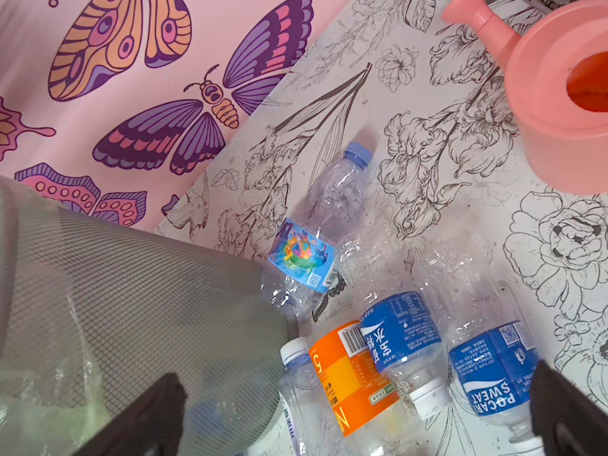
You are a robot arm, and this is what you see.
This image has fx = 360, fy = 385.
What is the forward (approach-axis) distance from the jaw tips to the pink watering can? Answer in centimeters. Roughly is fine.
18 cm

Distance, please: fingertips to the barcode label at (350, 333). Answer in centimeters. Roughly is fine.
26 cm

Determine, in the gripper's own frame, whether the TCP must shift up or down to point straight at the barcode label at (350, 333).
down

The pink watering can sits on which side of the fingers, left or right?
right

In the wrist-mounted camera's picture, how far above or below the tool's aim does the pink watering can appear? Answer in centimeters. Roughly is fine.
up: 5 cm

